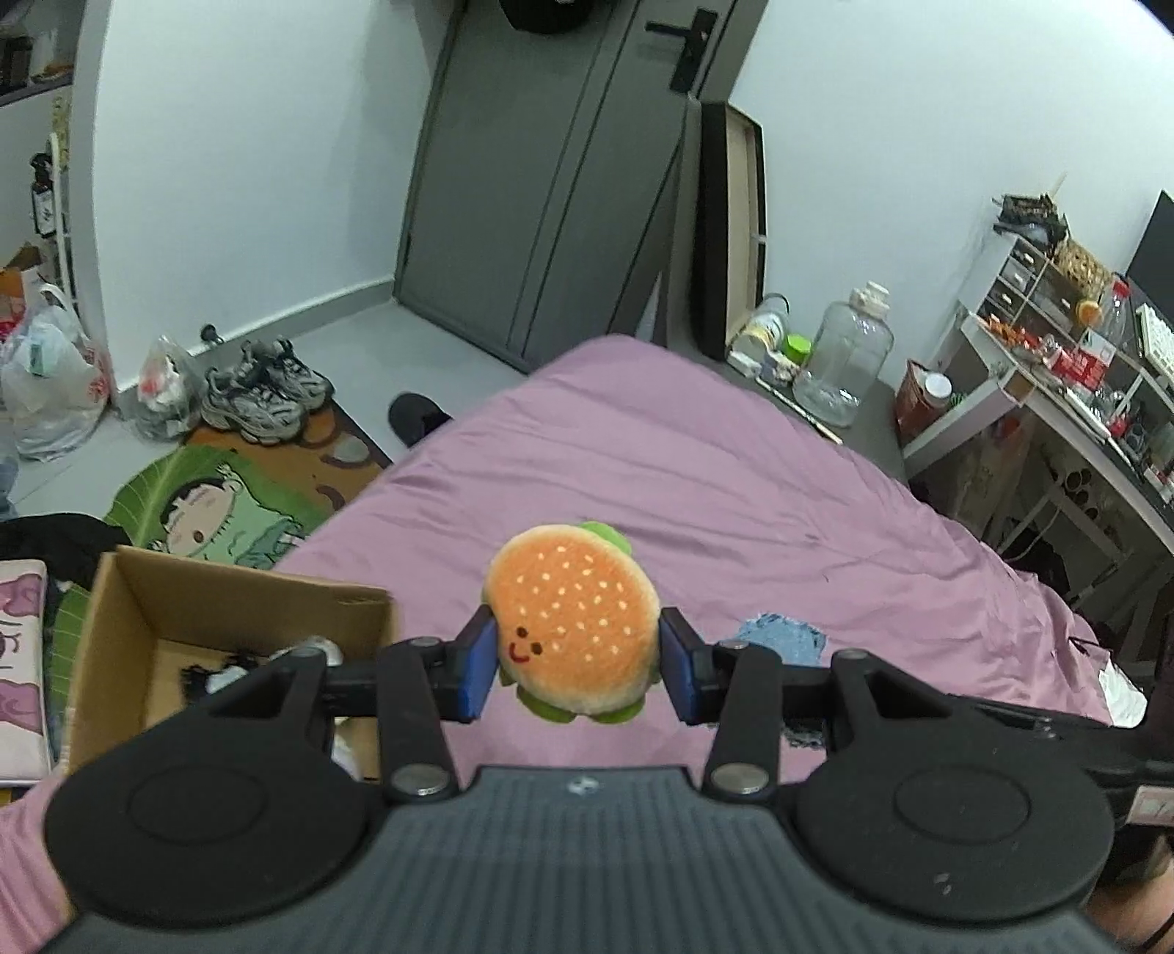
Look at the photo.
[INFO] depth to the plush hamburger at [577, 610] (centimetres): 14
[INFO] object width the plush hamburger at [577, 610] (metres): 0.04
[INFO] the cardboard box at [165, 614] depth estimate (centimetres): 23
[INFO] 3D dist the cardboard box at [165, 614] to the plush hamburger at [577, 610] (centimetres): 25
